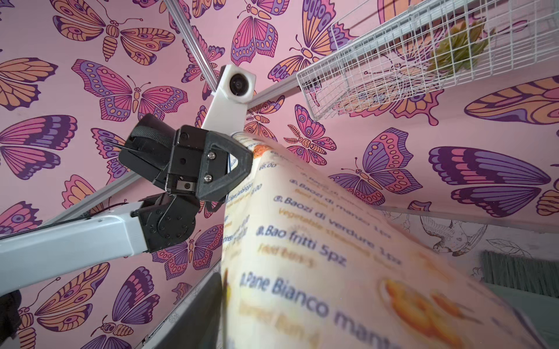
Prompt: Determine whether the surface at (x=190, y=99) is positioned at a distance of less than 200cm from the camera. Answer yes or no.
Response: yes

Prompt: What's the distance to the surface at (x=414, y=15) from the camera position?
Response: 30.3cm

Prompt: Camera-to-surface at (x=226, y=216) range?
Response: 14.9cm

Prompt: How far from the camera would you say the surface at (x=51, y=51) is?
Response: 51.8cm

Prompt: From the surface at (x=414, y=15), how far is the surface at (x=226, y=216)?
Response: 39.2cm

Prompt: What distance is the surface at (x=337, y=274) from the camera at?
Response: 6.4cm

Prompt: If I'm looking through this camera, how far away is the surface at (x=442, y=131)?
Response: 39.8cm

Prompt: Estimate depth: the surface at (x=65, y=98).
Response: 53.2cm

